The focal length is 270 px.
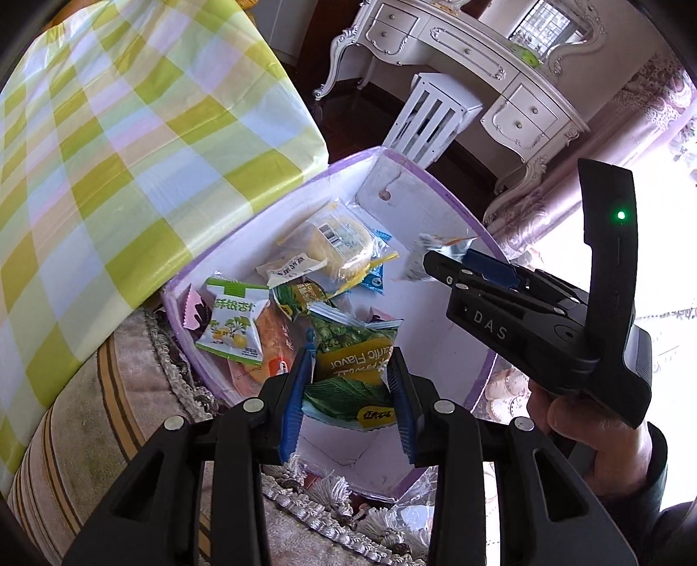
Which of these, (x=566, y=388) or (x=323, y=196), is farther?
(x=323, y=196)

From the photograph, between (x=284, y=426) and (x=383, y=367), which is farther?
(x=383, y=367)

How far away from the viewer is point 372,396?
0.099m

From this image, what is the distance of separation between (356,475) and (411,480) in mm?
79

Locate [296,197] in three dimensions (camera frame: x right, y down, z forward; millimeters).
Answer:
(-52, -91, 250)

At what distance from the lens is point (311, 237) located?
27.4cm

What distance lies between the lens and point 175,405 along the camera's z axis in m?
0.114

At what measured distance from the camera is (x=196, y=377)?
14.6cm

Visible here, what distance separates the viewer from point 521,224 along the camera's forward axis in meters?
0.952

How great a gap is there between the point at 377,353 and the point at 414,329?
25.1cm

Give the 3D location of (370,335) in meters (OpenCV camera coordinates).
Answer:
(0.009, 0.019, 0.112)

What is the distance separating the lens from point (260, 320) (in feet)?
0.766

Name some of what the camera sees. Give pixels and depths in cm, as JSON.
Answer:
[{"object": "green-and-yellow leaf-printed snack packet", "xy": [348, 369], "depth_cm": 10.7}]

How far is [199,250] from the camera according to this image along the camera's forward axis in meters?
0.164

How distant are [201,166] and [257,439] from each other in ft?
0.671

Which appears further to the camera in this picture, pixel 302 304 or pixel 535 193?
pixel 535 193

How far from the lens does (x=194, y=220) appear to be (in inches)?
6.34

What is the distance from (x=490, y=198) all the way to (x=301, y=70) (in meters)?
1.447
